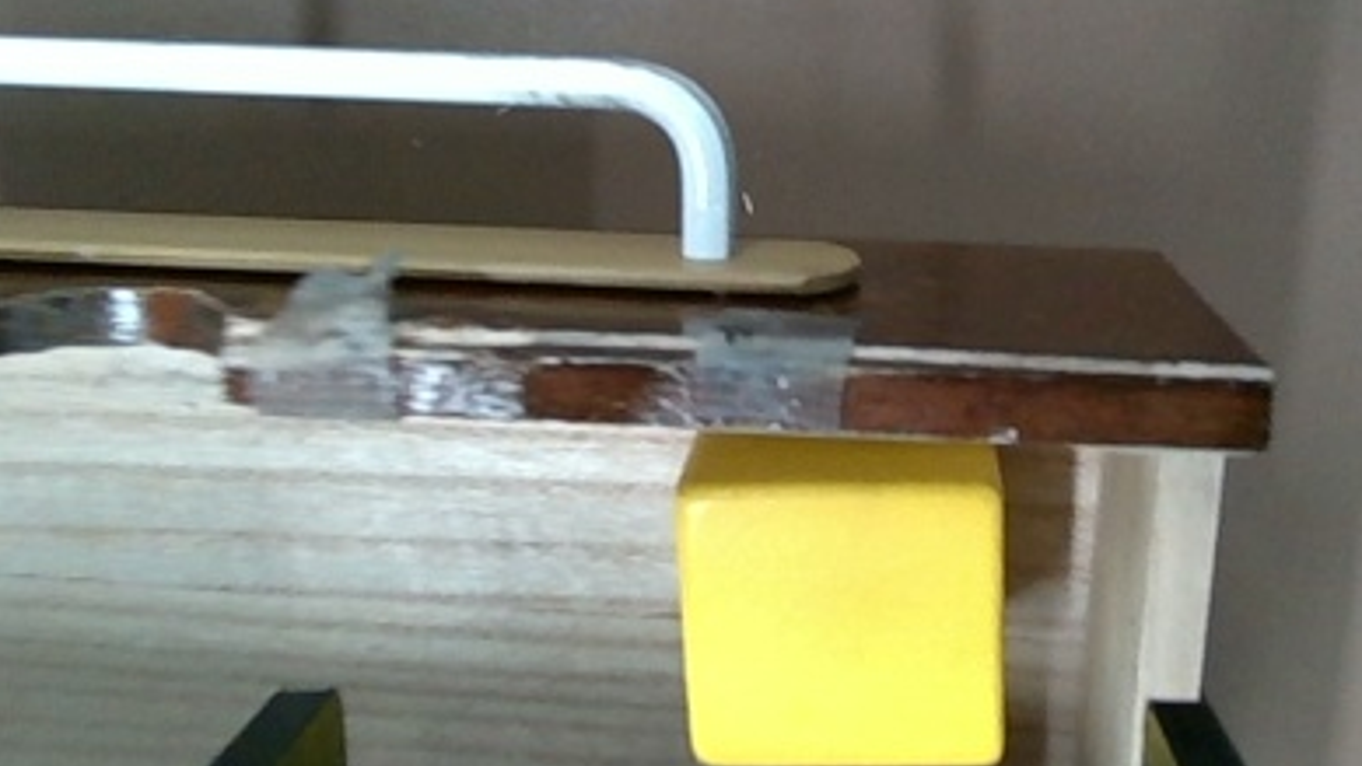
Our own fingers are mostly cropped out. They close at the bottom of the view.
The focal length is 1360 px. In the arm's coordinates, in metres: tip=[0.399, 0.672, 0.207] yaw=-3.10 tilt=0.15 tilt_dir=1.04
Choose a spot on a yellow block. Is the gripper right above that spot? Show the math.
Yellow block: at (842, 557)
Where the gripper would land: (793, 566)
Error right in the picture ≈ 0.007 m
Error up in the picture ≈ 0.002 m
Picture right, in the arm's axes = (cos(yaw), sin(yaw)) = (cos(-3.10), sin(-3.10)) = (-0.999, -0.042)
Picture up, in the arm's axes = (-sin(yaw), cos(yaw)) = (0.042, -0.999)
Move = error right × picture right + error up × picture up = 0.007 × (-0.999, -0.042) + 0.002 × (0.042, -0.999) = (-0.007, -0.002) m
Goal = tip + move = (0.399, 0.672) + (-0.007, -0.002) = (0.392, 0.670) m
Distance to move = √((-0.007)² + (-0.002)²) = 0.007 m
Lined up (within 0.02 m)? 0.007 < 0.02, so yes
